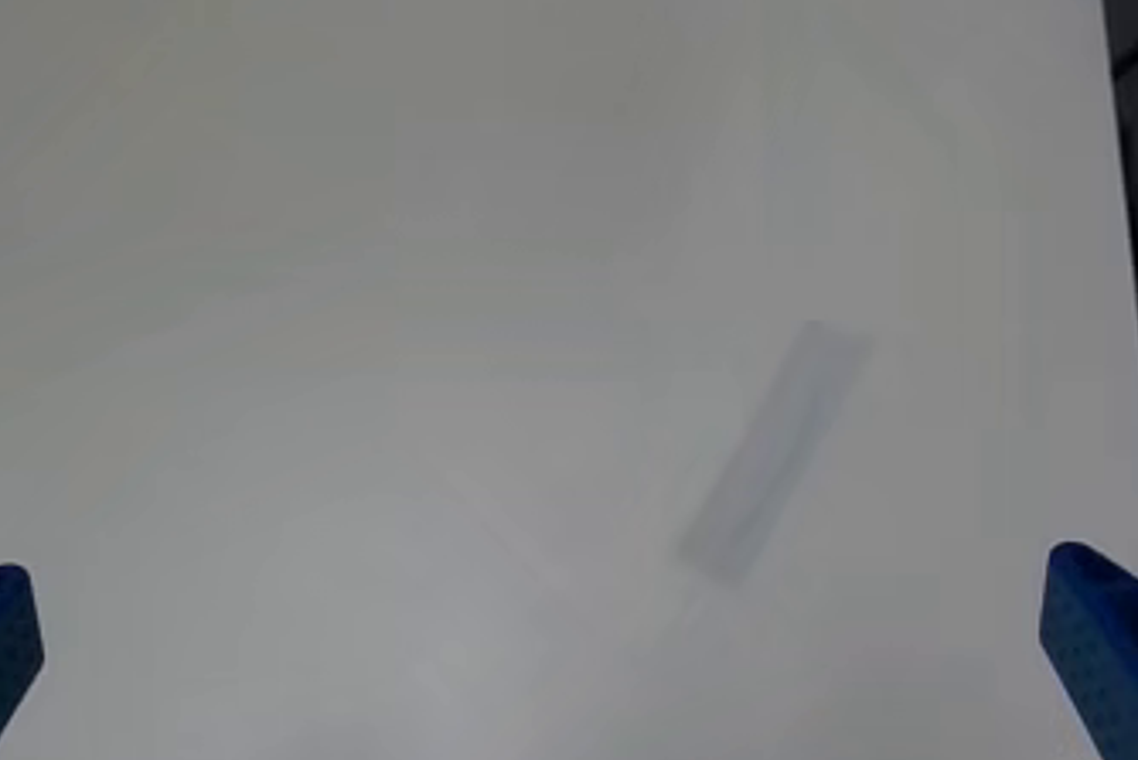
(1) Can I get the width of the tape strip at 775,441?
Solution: 1.9 cm
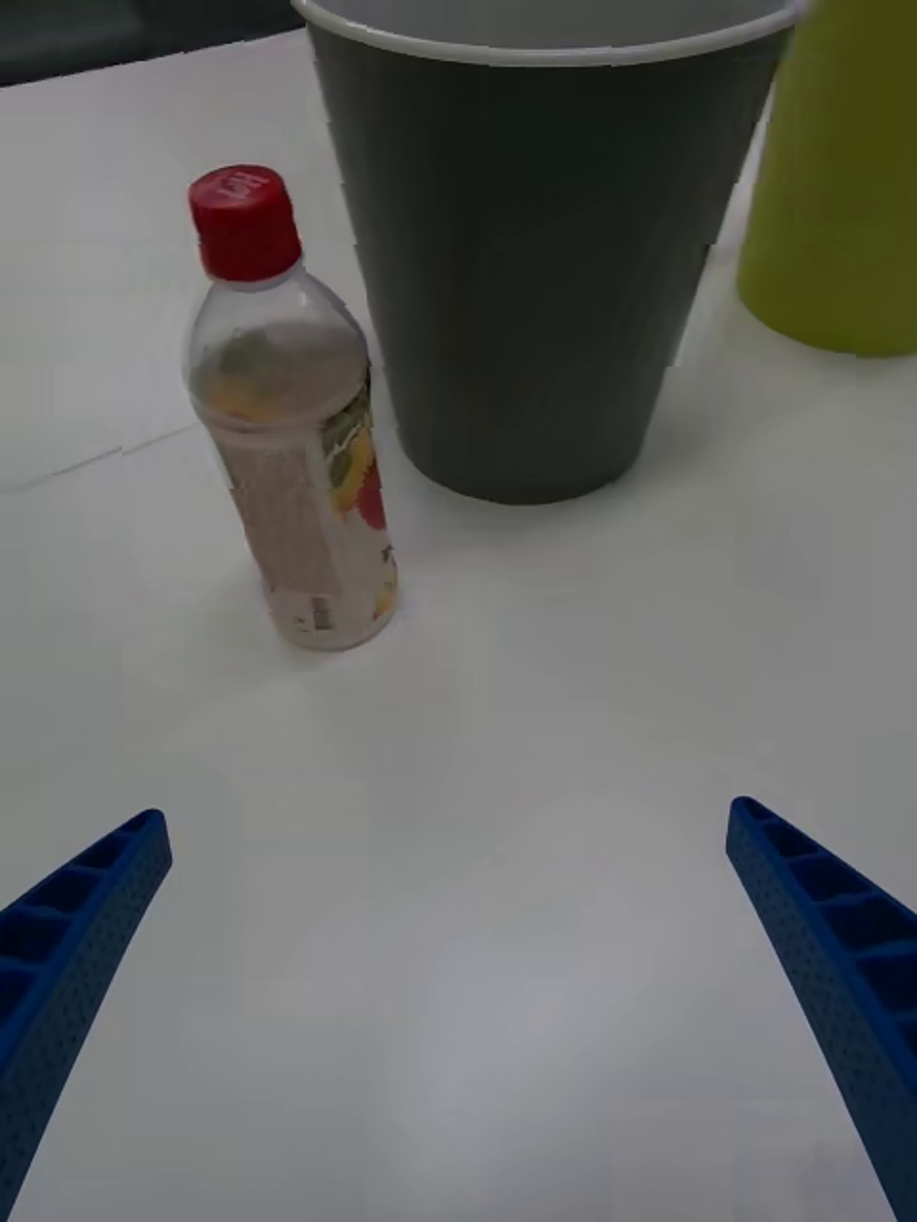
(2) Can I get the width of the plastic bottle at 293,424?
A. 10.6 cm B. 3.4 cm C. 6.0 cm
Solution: C
